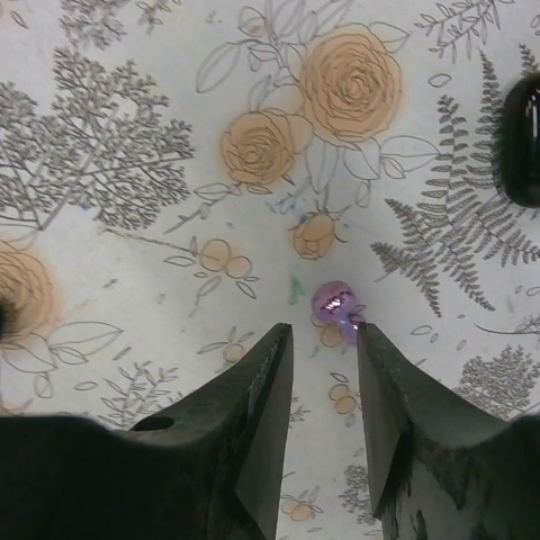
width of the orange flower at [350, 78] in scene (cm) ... 3.9
